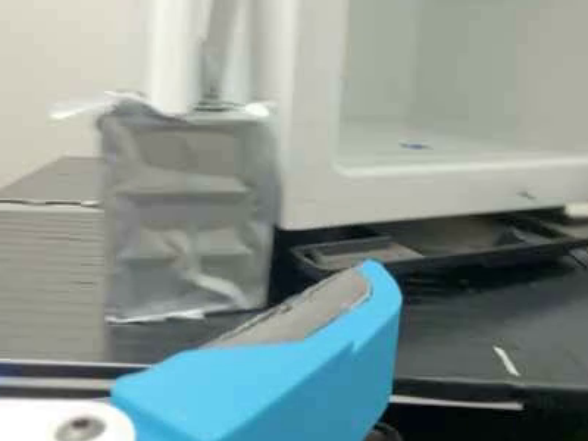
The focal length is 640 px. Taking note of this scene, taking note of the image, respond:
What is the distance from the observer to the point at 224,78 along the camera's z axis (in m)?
0.437

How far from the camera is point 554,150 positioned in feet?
1.812

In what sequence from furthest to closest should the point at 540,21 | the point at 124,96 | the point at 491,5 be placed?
1. the point at 491,5
2. the point at 540,21
3. the point at 124,96

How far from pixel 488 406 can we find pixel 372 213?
144 mm

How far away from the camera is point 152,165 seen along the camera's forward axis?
1.089 ft

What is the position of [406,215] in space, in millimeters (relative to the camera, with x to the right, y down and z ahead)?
(74, -4, 422)

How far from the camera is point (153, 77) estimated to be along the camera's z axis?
325 mm

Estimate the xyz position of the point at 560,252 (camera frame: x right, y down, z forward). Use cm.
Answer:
(18.2, 2.1, 44.3)

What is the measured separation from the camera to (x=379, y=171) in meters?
0.405

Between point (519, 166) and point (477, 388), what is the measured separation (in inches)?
8.53

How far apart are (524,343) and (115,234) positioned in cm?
22.1

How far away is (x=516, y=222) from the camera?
0.514 m

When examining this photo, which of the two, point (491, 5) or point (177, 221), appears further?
point (491, 5)

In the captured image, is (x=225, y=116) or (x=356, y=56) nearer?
(x=225, y=116)

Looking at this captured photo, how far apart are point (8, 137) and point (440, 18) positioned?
678 mm

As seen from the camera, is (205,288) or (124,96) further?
(205,288)

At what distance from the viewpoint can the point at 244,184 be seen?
0.349m

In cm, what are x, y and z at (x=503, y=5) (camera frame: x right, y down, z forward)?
(19.8, -20.5, 60.6)

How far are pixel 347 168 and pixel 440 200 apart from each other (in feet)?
0.254

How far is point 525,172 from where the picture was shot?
1.536 ft

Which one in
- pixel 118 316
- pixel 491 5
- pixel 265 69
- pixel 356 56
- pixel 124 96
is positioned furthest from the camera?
pixel 356 56

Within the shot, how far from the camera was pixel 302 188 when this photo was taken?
37.8cm

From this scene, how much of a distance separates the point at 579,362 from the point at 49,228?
0.390 m
